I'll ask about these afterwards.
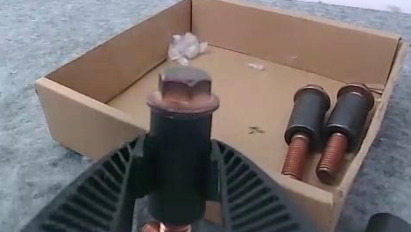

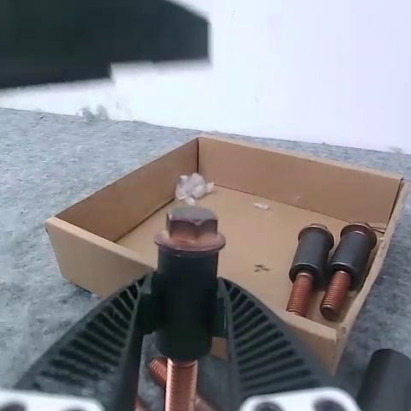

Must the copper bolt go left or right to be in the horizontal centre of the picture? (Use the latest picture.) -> Left
